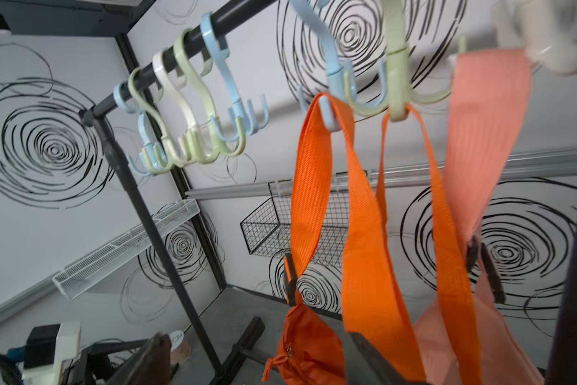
- You're looking through the wrist camera. How would you move to aim straight at the blue hook at 217,46? Report lengths in mm.
= 41 left and 118 up
- What is the depth gap between the gripper fingertips and the blue hook at 217,46, along the approach direction only? Report lengths in mm. Just the number.
= 198
